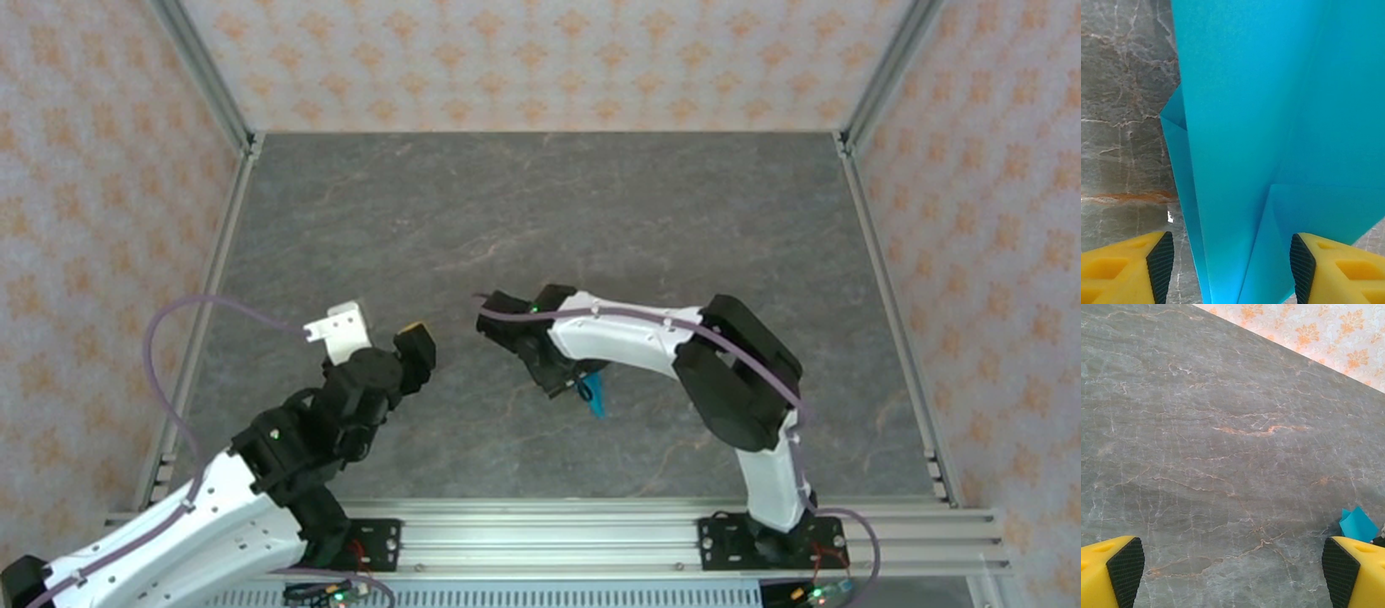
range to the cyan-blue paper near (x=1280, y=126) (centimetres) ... 10.0
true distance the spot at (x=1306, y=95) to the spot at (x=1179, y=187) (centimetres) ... 6.4
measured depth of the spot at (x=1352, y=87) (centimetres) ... 9.7
